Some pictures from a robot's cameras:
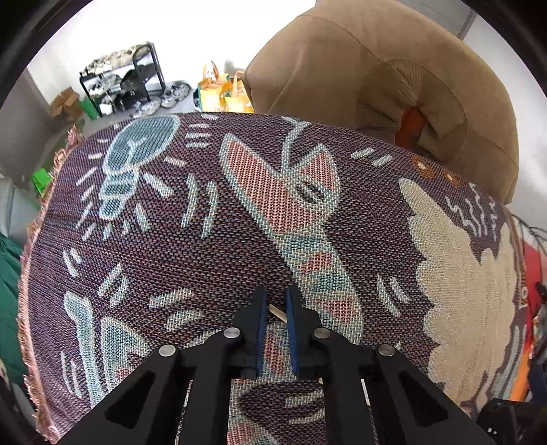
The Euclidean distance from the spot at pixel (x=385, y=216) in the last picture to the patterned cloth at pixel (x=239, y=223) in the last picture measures 110 mm.
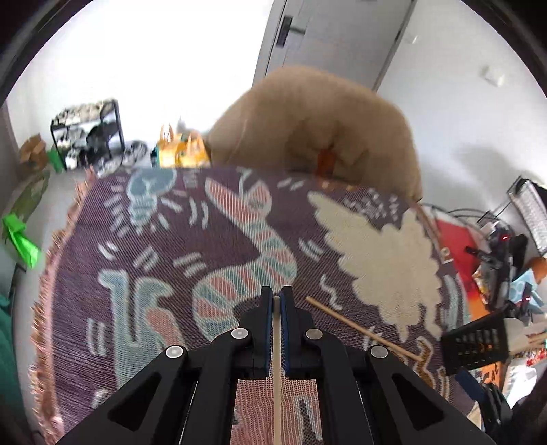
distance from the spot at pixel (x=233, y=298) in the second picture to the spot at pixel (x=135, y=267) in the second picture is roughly 119 mm
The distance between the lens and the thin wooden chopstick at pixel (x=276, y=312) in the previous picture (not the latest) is 121 mm.
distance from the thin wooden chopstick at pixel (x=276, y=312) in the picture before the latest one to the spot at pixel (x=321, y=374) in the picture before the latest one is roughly 58 mm
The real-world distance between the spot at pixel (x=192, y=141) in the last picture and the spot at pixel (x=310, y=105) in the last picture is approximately 855 mm.
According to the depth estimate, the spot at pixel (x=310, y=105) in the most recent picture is 413 mm from the camera.
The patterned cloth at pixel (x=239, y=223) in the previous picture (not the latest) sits 137 mm from the camera.
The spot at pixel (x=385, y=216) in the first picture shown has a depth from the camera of 148 mm.
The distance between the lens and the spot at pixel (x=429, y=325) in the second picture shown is 238 mm.
